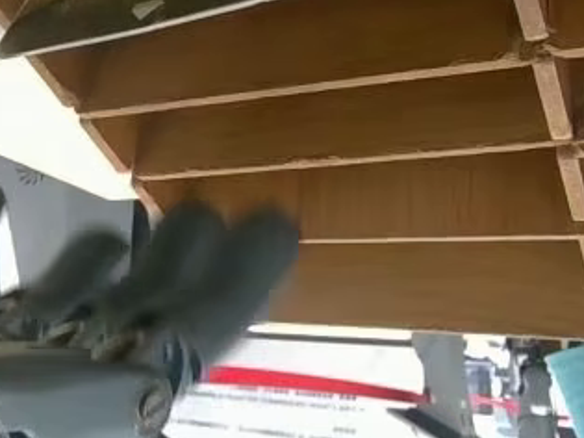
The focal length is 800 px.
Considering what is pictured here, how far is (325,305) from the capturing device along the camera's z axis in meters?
0.233

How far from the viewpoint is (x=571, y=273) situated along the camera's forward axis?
21.5 centimetres

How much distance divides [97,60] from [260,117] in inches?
1.62

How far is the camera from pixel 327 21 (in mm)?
166

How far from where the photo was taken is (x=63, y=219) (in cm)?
141.3

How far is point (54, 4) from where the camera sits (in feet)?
0.396

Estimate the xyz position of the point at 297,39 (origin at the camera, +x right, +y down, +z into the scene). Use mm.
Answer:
(1, -37, 167)

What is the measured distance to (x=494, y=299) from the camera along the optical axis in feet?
0.720

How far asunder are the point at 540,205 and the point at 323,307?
2.64 inches

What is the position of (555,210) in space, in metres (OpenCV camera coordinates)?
(0.055, -0.002, 0.190)

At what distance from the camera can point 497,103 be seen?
0.570 ft

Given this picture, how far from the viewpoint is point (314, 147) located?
18.3 cm

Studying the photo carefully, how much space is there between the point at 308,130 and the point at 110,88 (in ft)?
0.153

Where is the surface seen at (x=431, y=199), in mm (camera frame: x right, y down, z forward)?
(31, -5, 201)

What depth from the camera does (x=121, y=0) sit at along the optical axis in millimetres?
114
